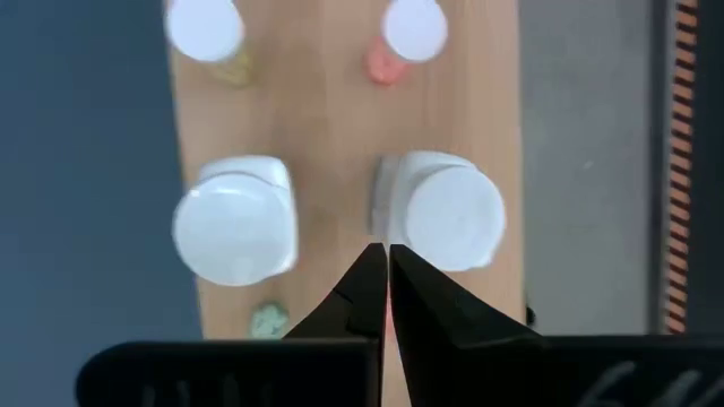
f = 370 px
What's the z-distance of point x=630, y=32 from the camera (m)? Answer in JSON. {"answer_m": 1.336}
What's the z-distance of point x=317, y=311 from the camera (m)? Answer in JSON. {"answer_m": 0.067}
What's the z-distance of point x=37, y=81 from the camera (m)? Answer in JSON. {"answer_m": 0.312}
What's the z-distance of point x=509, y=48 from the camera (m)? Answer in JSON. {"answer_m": 0.215}
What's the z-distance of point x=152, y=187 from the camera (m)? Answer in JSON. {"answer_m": 0.334}
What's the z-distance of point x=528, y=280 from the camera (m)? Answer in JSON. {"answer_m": 1.345}
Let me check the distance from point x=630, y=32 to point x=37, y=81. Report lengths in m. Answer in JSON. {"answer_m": 1.715}
